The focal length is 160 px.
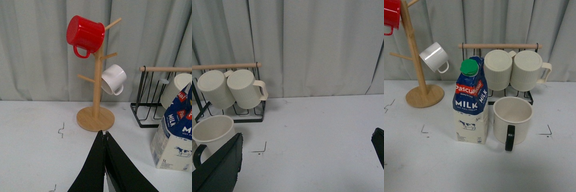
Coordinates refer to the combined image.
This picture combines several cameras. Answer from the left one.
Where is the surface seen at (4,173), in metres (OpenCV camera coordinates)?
(-0.209, 0.177, 0.345)

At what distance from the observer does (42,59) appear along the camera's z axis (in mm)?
506

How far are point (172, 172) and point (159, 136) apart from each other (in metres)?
0.091

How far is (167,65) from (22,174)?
542 millimetres

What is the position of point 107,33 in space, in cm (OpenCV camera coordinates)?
(3.2, -18.4, 47.5)

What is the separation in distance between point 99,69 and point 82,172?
389 millimetres

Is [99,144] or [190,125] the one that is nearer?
[99,144]

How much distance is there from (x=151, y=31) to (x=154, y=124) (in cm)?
28.7

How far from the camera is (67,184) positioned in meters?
0.336

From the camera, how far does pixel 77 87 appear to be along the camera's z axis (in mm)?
580

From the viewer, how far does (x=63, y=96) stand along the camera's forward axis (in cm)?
61.1

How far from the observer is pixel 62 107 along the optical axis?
591 mm

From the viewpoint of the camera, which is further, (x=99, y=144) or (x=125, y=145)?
(x=125, y=145)

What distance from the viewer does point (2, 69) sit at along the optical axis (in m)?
0.511

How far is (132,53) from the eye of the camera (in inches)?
20.17

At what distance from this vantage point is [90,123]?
0.501 m
